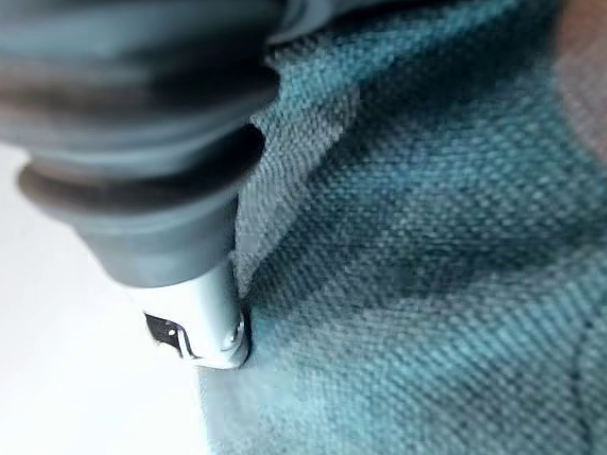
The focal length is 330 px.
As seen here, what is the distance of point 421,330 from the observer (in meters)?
0.082

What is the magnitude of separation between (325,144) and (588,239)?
5.9 cm

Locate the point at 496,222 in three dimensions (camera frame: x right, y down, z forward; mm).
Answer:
(44, -1, 81)

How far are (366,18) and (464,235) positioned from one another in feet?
0.188

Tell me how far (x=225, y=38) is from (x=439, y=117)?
0.059 metres

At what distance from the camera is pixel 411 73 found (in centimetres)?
8.7

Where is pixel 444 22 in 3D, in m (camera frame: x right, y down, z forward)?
(0.033, -0.048, 0.082)

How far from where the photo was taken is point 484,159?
0.082 meters

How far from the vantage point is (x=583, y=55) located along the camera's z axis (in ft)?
0.255

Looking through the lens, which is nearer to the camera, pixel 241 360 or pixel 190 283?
pixel 190 283

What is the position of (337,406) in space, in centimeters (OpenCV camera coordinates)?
(0.9, 4.9, 9.1)

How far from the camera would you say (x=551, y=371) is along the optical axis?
0.071 metres

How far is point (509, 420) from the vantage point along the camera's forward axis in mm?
73

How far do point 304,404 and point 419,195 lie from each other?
0.067 m

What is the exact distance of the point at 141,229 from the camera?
5.8 cm

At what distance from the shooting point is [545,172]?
7.7 cm

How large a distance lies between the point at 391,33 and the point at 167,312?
87 mm

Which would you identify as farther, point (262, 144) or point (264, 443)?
point (264, 443)

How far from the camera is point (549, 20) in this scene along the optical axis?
7.9cm

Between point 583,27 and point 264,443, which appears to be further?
point 264,443
